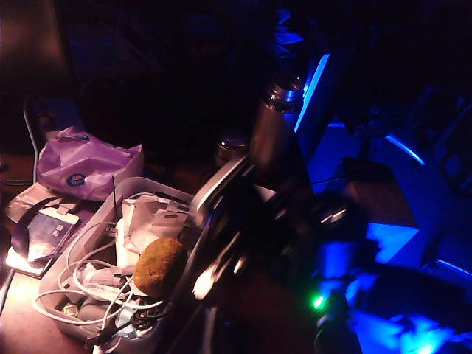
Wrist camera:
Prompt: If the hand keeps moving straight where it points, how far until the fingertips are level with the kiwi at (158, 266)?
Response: 22.8 centimeters

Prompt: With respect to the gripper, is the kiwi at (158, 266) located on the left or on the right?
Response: left

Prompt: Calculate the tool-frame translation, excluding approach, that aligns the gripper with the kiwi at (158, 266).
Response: 9.1 centimeters left and 20.3 centimeters down

